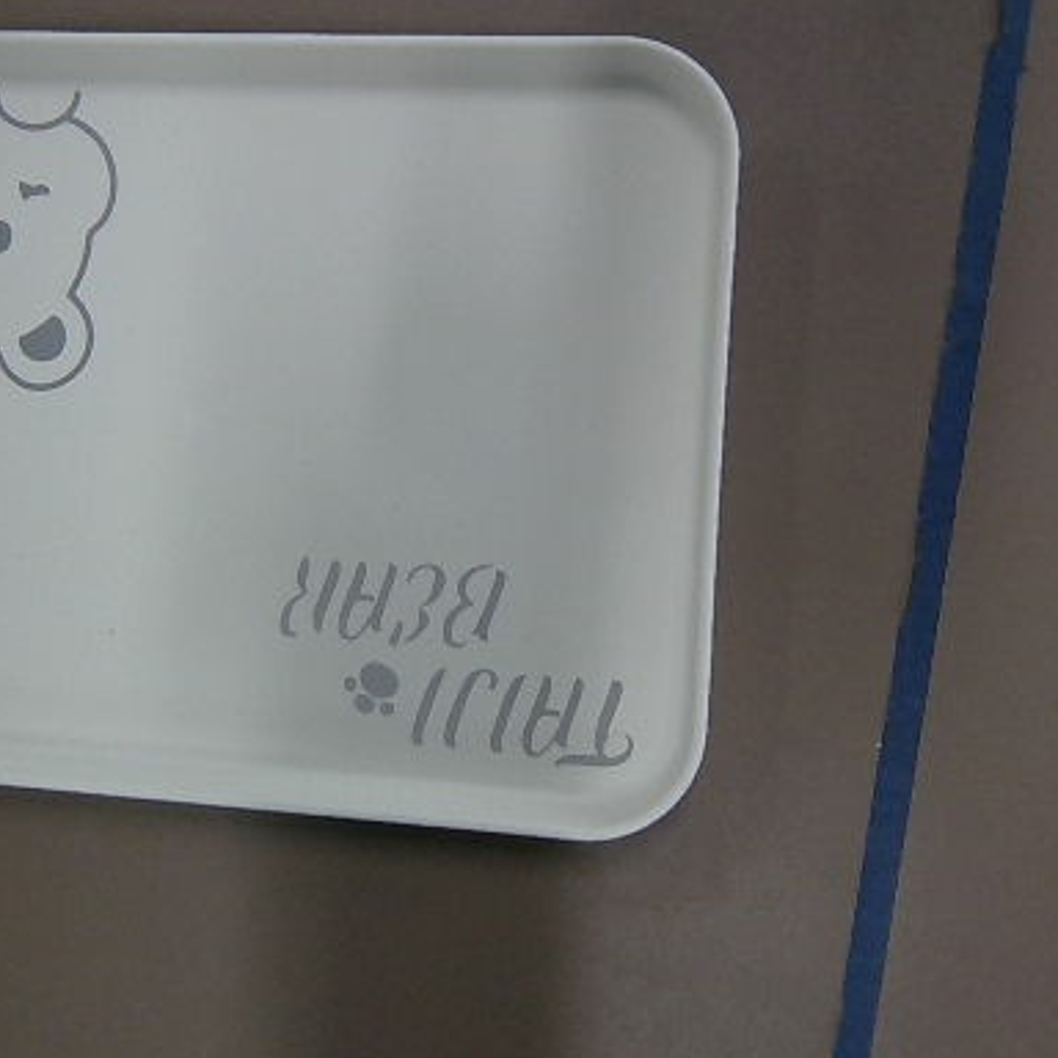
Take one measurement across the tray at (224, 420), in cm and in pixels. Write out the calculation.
Real span ≈ 22.4 cm
Edges: (189, 803), (230, 38)
Span in the image = √((230 - 189)² + (803 - 38)²) = 766 px
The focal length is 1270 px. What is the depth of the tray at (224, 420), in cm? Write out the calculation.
Distance = focal length × real span / span in the image = 1270 × 22.4 / 766 = 37.1 cm
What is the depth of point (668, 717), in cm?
35.8
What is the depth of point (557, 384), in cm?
36.3
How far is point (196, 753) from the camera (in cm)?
37.7
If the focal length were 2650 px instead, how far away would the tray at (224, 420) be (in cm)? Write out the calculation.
Distance = focal length × real span / span in the image = 2650 × 22.4 / 766 = 77.5 cm
